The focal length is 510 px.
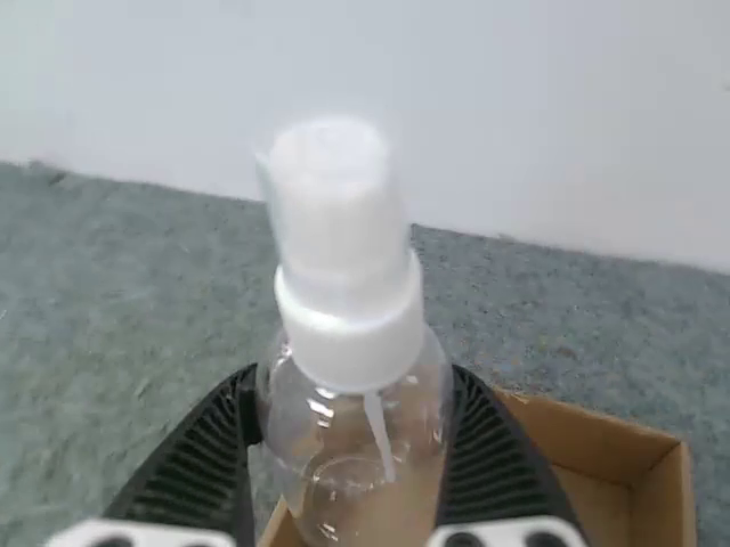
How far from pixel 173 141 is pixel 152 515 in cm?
41.1

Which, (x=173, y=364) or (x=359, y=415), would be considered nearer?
(x=359, y=415)

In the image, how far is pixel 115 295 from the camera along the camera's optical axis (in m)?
0.374

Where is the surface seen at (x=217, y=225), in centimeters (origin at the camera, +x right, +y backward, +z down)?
(-13.2, -42.9, -4.1)

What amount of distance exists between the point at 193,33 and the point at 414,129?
0.552ft

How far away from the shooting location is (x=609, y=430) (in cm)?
24.3

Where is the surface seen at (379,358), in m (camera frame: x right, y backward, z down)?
(0.001, -0.092, 0.015)

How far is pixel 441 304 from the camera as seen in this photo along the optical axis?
0.366 metres

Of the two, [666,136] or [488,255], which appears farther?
[488,255]

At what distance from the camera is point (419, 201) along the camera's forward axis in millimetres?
413

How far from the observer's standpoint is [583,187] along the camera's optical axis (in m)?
0.370

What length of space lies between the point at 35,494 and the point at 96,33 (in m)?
0.316

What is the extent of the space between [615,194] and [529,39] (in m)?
0.129

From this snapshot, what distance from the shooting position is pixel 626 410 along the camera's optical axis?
11.96 inches

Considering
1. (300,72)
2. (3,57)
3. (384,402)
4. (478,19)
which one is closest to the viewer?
(384,402)

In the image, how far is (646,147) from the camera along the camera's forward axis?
33.7 cm

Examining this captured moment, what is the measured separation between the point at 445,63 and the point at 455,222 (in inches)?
5.12

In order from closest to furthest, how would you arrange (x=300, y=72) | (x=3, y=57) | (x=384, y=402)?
1. (x=384, y=402)
2. (x=300, y=72)
3. (x=3, y=57)

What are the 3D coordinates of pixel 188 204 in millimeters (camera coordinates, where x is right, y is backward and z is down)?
(-163, -449, -61)

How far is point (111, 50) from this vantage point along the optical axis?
0.388m

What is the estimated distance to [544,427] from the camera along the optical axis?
0.848 feet

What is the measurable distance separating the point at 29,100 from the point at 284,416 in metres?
0.474

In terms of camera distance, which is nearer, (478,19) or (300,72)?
(478,19)
